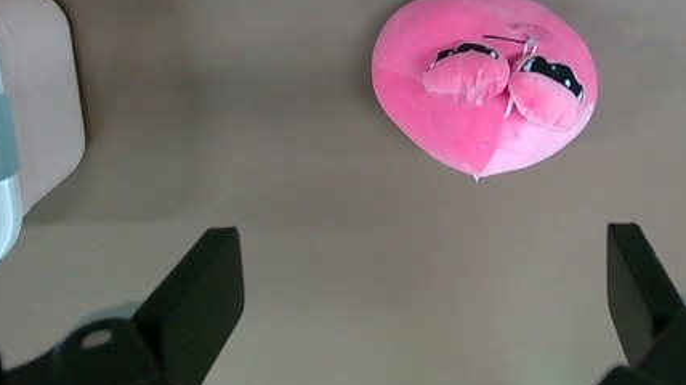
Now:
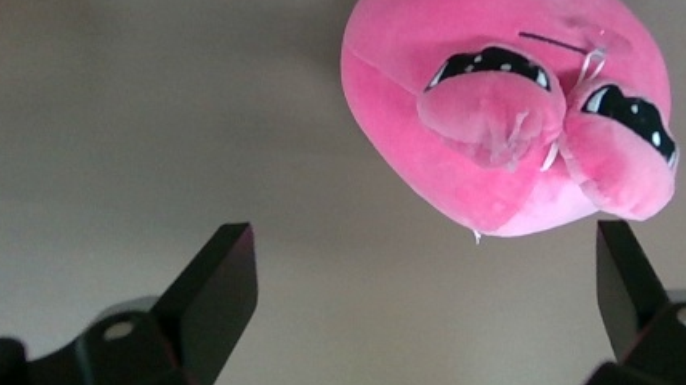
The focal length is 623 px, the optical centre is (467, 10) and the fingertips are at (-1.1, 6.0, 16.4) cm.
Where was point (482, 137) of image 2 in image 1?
[461, 88]
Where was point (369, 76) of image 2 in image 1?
[392, 77]
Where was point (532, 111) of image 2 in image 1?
[486, 68]
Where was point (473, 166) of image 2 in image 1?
[463, 117]
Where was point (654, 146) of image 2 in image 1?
[566, 87]
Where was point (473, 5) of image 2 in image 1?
[452, 23]
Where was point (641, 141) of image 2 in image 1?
[557, 84]
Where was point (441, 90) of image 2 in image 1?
[435, 68]
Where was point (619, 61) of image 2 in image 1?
[548, 46]
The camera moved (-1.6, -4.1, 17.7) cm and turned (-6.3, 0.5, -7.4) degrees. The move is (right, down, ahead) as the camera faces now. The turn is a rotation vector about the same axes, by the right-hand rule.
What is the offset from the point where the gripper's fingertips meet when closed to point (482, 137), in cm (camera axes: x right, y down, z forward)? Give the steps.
Same point in image 1: (461, 88)
Lens distortion: small
Without the rotation = (461, 88) rotated by (6.3, -0.5, 7.4) degrees = (450, 18)
Parallax in y = 18 − 137 = -119 px
Pixels from centre = 18 − 10 = 8 px
Depth = (focal length × move down − pixels from centre × move ahead) / parallax = (623 × (-4.1) − 8 × 17.7) / (-119) = (-2554.3 − 141.6) / (-119) = -2695.9 / (-119) = 22.7 cm
Right of the camera = (x − centre x) × depth / focal length = (482 − 467) × 22.7 / 623 = 0.5 cm
Down from the camera = (y − centre y) × depth / focal length = (137 − 10) × 22.7 / 623 = 4.6 cm
Offset = (right, down, depth) − fingertips = (0.5, 4.6, 22.7) − (-1.1, 6.0, 16.4) = (1.6, -1.4, 6.3) cm
Between the fingers? no
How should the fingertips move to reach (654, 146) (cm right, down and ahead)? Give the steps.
Same point in image 1: (566, 87)
Lens distortion: small
Without the rotation = (566, 87) rotated by (6.3, -0.5, 7.4) degrees = (553, 30)
Parallax in y = 30 − 146 = -116 px
Pixels from centre = 30 − 10 = 20 px
Depth = (focal length × move down − pixels from centre × move ahead) / parallax = (623 × (-4.1) − 20 × 17.7) / (-116) = (-2554.3 − 354) / (-116) = -2908.3 / (-116) = 25.1 cm
Right of the camera = (x − centre x) × depth / focal length = (654 − 467) × 25.1 / 623 = 7.5 cm
Down from the camera = (y − centre y) × depth / focal length = (146 − 10) × 25.1 / 623 = 5.5 cm
Offset = (right, down, depth) − fingertips = (7.5, 5.5, 25.1) − (-1.1, 6.0, 16.4) = (8.6, -0.5, 8.7) cm
Between the fingers? no
